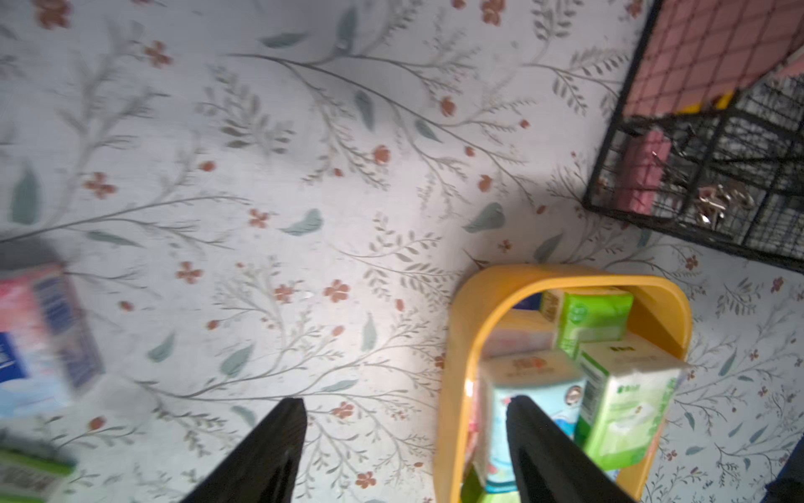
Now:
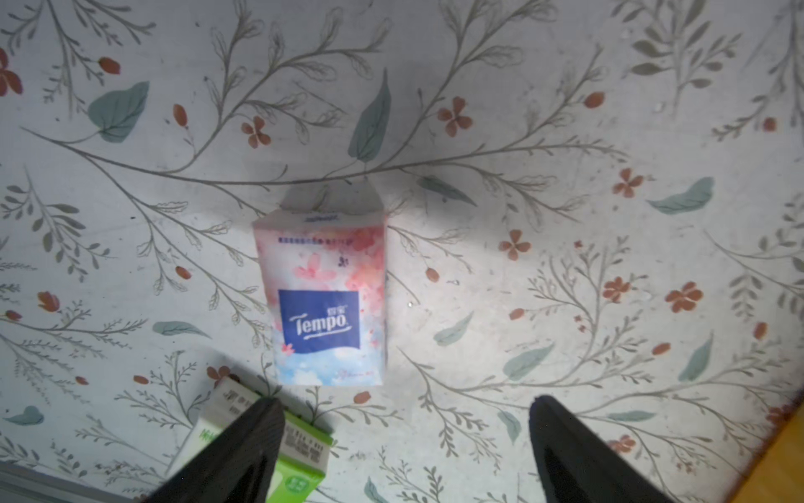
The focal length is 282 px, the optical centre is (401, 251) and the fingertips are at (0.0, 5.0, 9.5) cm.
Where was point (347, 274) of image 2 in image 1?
out of view
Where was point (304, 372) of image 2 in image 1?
out of view
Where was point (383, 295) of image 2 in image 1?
[47, 330]
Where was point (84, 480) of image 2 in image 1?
out of view
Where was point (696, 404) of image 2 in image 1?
[383, 366]
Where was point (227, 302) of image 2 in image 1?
out of view
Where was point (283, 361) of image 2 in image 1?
out of view
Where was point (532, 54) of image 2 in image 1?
[147, 140]
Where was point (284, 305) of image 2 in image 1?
out of view
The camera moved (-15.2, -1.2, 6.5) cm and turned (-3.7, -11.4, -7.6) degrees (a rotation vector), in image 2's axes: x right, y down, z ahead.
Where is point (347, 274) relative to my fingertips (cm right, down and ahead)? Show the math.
Match in image 1: out of view, so can't triangulate
Estimated depth ≈ 11.2 cm
Right of the camera = (x - centre x) * depth / focal length = (347 - 401) * 11.2 / 282 = -2.1 cm
Down from the camera = (y - centre y) * depth / focal length = (274 - 251) * 11.2 / 282 = 0.9 cm
From the fingertips = (right, down, depth) - fingertips = (-2.1, 0.9, 11.2) - (0.0, 5.0, 9.5) = (-2.1, -4.1, 1.7) cm
Is that point where the fingertips would close? no
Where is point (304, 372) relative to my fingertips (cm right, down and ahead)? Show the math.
Match in image 1: out of view, so can't triangulate
Estimated depth ≈ 12.7 cm
Right of the camera ≈ -4.4 cm
Down from the camera ≈ 5.1 cm
From the fingertips = (right, down, depth) - fingertips = (-4.4, 5.1, 12.7) - (0.0, 5.0, 9.5) = (-4.4, 0.1, 3.2) cm
Is that point where the fingertips would close? no
